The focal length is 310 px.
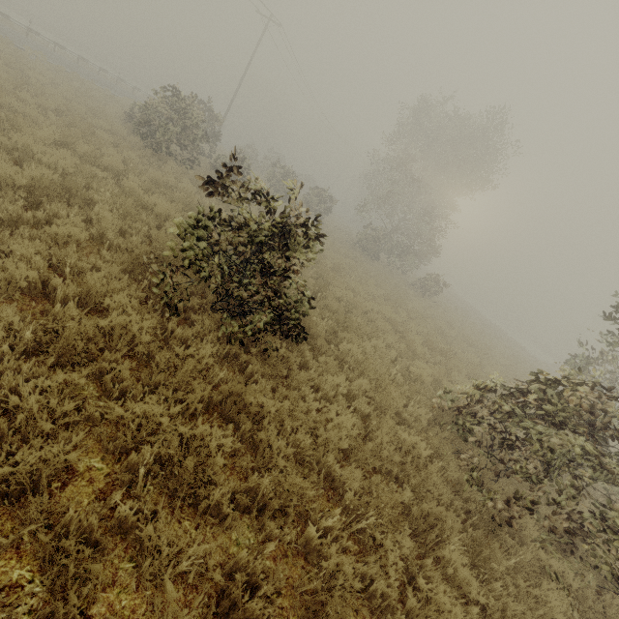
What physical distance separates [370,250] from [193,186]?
14.8 metres

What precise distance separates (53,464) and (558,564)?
697cm

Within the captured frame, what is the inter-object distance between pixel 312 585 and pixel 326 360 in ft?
13.2

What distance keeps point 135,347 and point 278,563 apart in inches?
120

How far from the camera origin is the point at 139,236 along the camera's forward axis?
6.91 metres

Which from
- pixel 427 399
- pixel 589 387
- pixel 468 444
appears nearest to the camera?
pixel 589 387

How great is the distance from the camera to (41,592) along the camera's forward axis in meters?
2.16

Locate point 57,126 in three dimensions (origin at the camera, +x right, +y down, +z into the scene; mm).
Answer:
(-8026, -5839, 9859)

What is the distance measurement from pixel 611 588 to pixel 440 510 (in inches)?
169

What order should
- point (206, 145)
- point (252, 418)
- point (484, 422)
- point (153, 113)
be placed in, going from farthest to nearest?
point (206, 145)
point (153, 113)
point (484, 422)
point (252, 418)

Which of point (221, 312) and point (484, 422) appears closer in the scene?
point (221, 312)

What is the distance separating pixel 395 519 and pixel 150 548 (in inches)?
119

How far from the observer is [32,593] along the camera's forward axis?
2.17 metres

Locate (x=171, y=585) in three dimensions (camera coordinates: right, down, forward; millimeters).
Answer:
(-933, 1870, 2096)

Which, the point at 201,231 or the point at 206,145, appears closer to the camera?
the point at 201,231

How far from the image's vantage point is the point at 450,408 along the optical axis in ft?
23.1

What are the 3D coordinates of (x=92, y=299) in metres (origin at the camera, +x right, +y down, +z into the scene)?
(-3.19, -0.15, 4.54)

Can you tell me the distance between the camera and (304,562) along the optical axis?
3326 millimetres

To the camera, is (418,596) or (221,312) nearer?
(418,596)

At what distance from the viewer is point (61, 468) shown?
8.98 feet

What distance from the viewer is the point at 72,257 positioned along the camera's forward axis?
16.0ft

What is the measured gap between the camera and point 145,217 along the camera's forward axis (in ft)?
25.3
